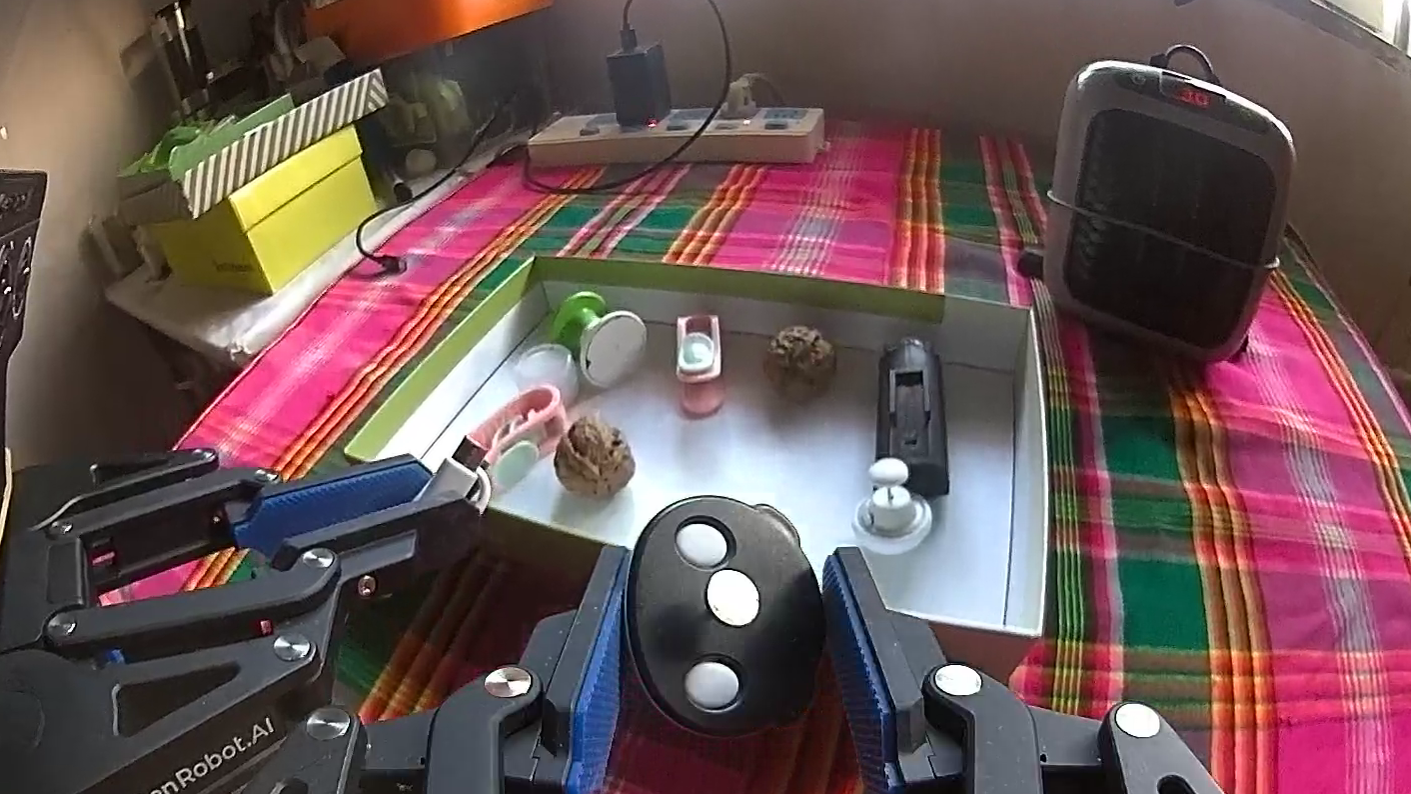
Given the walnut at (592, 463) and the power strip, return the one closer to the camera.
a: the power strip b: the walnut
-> b
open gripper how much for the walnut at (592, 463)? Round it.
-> 1 inch
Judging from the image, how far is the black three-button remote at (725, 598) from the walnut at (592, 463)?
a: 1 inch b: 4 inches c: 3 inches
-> b
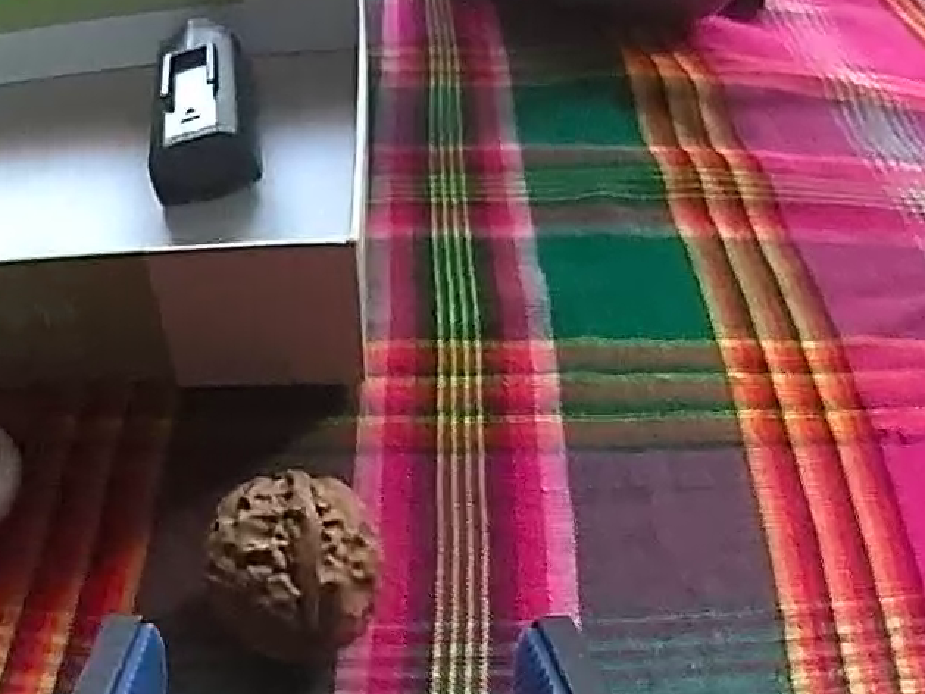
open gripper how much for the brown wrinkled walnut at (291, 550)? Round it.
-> 1 inch
